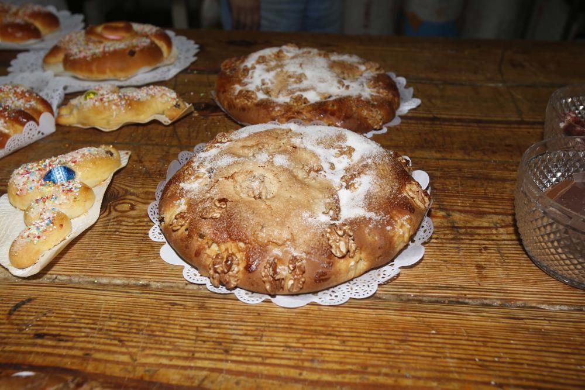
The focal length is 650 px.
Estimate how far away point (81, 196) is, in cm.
81.0
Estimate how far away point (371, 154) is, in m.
0.810
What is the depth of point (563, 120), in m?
0.881
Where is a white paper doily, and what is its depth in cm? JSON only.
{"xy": [300, 300], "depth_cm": 70.4}
